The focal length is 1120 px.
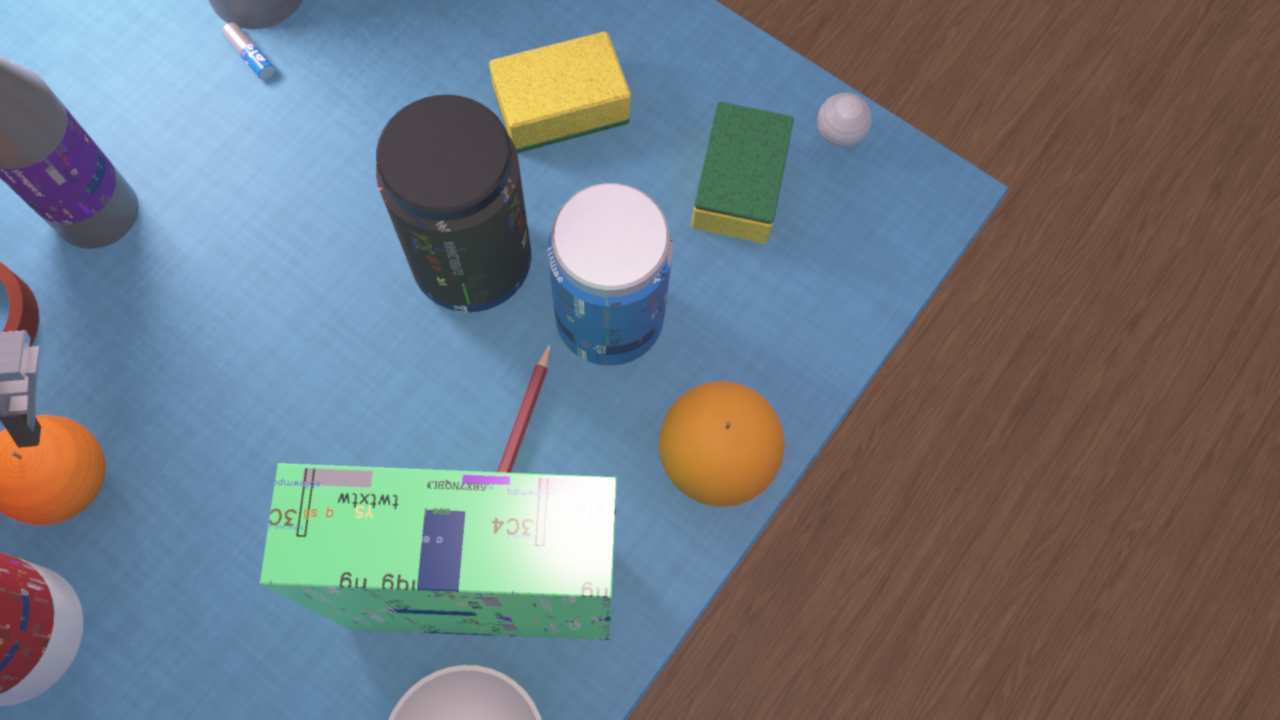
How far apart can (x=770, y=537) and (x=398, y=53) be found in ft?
3.10

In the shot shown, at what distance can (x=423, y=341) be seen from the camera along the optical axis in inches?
30.93

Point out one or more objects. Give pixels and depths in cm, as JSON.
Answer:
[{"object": "box", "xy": [444, 550], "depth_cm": 53.7}, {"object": "sponge", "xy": [742, 172], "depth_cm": 79.5}]

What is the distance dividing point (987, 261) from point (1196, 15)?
62.0 centimetres

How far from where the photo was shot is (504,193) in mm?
673

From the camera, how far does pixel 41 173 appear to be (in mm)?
705

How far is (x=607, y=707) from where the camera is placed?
0.71 metres

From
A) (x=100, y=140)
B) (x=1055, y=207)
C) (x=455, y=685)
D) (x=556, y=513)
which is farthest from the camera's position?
(x=1055, y=207)

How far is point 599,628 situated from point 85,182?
0.45 meters

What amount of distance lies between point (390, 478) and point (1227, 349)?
1.54 meters

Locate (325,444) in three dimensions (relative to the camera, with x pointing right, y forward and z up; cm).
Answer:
(-21.3, 75.8, -5.7)

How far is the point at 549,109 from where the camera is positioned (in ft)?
2.65

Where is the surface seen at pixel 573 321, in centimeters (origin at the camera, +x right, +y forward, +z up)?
(-4.3, 72.0, 2.5)

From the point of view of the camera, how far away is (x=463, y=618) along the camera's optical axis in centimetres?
63.4

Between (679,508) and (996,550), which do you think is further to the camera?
(996,550)

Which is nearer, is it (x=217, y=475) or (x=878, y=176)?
(x=217, y=475)

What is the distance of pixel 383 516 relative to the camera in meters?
0.54

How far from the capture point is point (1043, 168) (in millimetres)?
1800
